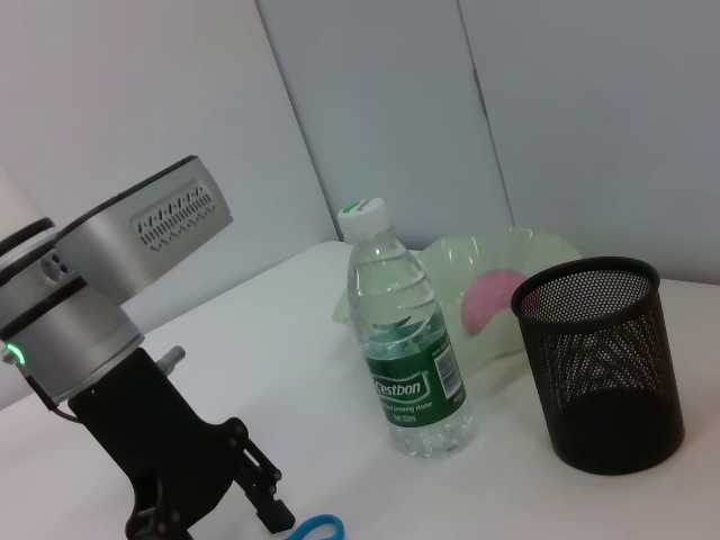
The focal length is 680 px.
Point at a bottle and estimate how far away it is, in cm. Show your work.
Position in the image: (405, 349)
Opposite edges: (357, 203), (444, 452)
Apparent size = √((444 - 357)² + (452 - 203)²) = 264 px
Actual size ≈ 18.0 cm
Distance = focal length × actual size / apparent size = 680 × 18.0 / 264 = 46.4 cm
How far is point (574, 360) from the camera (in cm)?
37.6
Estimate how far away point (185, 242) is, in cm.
34.4
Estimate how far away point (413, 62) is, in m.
0.736
